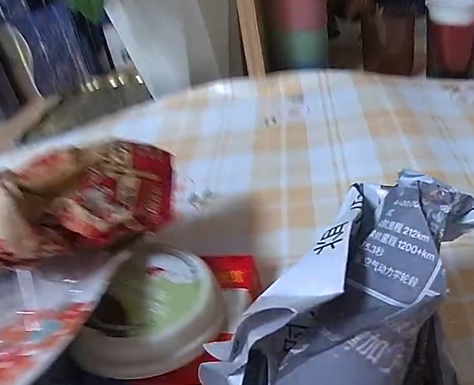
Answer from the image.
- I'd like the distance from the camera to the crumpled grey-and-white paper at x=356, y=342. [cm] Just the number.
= 9.3
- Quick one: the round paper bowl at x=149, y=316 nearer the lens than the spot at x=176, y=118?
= Yep.
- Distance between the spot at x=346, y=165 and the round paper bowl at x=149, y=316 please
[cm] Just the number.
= 21.6
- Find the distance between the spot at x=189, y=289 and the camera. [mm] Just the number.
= 212
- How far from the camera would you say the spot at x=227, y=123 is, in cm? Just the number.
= 44.4
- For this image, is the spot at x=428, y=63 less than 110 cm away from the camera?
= Yep.
